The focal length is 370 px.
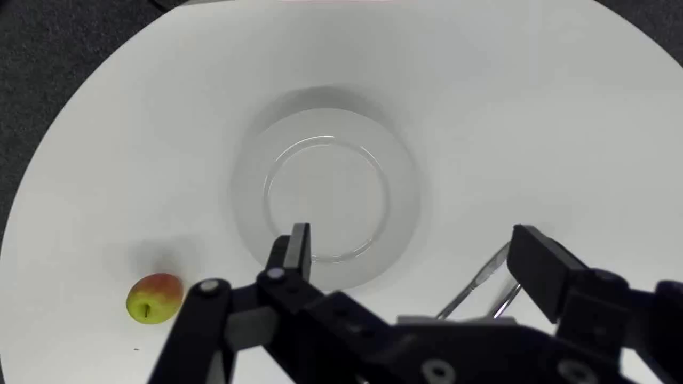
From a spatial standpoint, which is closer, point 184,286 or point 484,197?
point 484,197

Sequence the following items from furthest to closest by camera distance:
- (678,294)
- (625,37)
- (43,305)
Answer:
1. (43,305)
2. (625,37)
3. (678,294)

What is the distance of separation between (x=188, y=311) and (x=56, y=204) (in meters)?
0.557

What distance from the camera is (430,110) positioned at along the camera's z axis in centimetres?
48.4

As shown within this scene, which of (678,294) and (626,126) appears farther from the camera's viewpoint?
(626,126)

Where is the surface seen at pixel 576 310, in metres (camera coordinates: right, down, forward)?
(0.061, 0.030, 0.092)

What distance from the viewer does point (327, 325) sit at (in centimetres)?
8.6

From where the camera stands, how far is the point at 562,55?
0.466 m

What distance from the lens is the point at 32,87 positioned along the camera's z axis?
1.215m

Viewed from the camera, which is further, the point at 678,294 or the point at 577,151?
the point at 577,151

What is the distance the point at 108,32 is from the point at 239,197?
104.5 cm

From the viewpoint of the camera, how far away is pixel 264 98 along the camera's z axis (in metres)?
0.488

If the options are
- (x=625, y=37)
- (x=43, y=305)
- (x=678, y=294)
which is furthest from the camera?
(x=43, y=305)

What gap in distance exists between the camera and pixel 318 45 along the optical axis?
47.2 cm

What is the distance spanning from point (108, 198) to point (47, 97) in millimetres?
1001

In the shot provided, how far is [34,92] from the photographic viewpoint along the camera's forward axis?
121.8cm

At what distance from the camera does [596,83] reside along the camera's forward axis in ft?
1.547

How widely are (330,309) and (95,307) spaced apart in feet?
1.981

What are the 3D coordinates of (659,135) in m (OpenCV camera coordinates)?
(0.428, -0.074, 0.484)

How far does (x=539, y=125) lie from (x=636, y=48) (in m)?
0.147

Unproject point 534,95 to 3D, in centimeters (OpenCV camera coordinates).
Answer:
(25.9, -12.6, 47.7)

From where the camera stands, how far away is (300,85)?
48.3 cm

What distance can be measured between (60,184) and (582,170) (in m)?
0.725
